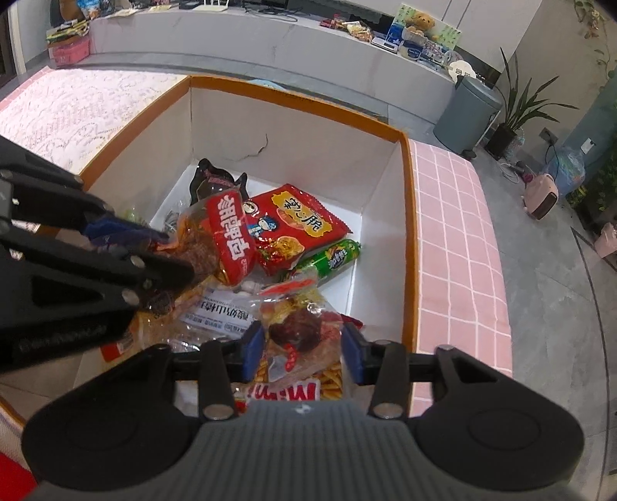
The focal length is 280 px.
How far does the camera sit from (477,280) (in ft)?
1.035

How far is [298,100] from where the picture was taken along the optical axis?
8.82 inches

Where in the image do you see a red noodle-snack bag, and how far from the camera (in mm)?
(300, 222), 256 mm

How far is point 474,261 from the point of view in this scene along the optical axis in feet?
1.086

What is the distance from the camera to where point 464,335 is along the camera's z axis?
0.883 ft

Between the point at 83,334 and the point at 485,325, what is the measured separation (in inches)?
13.96

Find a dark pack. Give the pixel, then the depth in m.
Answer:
(210,179), 0.256 m

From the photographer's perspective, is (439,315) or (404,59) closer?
(439,315)

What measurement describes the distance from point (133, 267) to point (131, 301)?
2.2 centimetres

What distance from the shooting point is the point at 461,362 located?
0.077 m

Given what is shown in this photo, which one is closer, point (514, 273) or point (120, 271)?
point (120, 271)

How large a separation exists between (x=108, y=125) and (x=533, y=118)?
220.3cm

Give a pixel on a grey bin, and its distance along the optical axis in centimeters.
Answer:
(468, 113), 110.2 centimeters

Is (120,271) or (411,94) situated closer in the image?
(120,271)

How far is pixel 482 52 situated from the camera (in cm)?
110.8

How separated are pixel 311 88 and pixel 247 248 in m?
1.383

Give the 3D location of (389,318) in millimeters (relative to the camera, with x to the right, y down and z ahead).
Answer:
(51, 35, 164)

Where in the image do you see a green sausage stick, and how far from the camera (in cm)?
(331, 258), 25.2 cm

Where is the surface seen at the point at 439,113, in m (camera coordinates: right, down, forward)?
(0.744, -0.806, 1.318)

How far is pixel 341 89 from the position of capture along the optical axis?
1.356 metres

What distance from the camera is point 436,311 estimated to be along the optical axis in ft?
0.912

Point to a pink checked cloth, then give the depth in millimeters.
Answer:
(458,239), 345 millimeters
